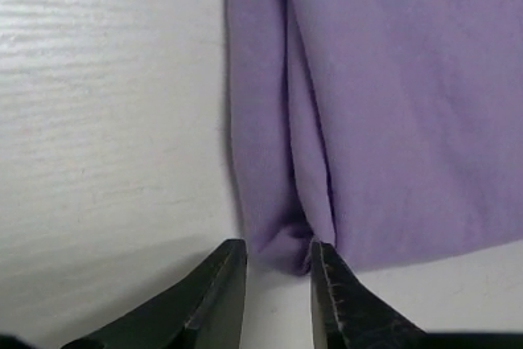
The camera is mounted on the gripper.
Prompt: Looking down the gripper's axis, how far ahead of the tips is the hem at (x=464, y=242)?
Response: Around 3.6cm to go.

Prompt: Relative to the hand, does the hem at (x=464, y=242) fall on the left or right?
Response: The hem at (x=464, y=242)? right.

